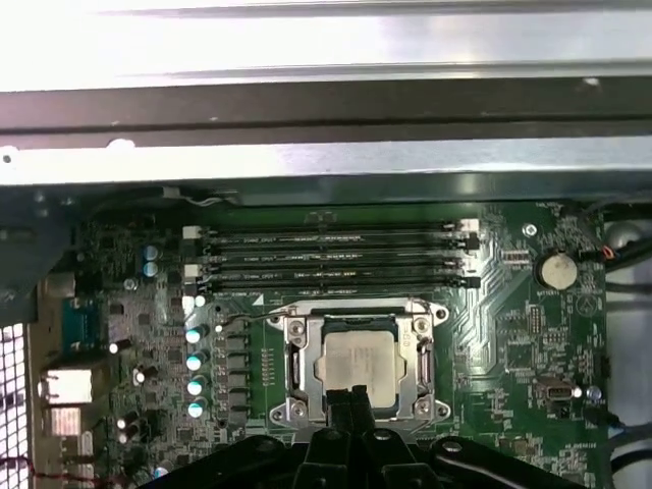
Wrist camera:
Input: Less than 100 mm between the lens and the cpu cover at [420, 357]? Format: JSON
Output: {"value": false}
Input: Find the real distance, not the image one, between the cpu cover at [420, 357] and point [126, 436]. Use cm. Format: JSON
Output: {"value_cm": 16.6}
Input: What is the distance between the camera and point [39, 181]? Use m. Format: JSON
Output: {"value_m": 0.081}
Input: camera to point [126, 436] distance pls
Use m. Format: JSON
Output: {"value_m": 0.218}
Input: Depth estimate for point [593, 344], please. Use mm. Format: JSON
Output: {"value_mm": 230}
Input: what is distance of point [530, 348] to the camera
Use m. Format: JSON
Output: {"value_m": 0.230}
